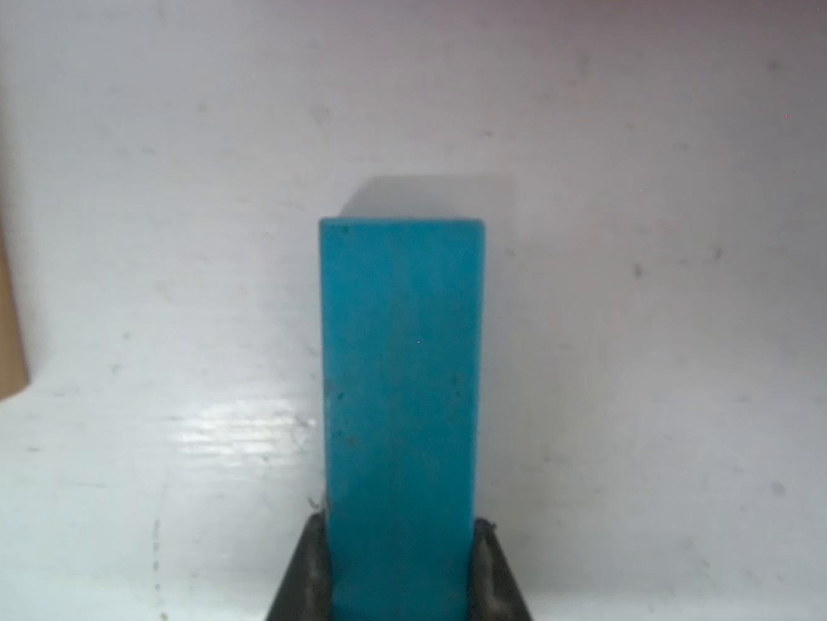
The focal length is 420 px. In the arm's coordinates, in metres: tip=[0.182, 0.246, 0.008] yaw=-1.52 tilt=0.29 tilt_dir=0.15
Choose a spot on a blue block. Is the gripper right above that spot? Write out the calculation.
Blue block: at (401, 354)
Spot straight below the gripper: (415, 546)
Offset right in the image ≈ -0.003 m
Offset up in the image ≈ 0.045 m
Image right, in the arm's axes = (cos(yaw), sin(yaw)) = (cos(-1.52), sin(-1.52)) = (0.051, -0.999)
Image up, in the arm's axes = (-sin(yaw), cos(yaw)) = (0.999, 0.051)
Move = offset right · image right + offset up · image up = -0.003 · (0.051, -0.999) + 0.045 · (0.999, 0.051) = (0.045, 0.005) m
Target = tip + move = (0.182, 0.246) + (0.045, 0.005) = (0.227, 0.251) m
Distance to move = √(0.045² + 0.005²) = 0.045 m
Lined up (within 0.02 m)? 0.045 ≥ 0.02, so no
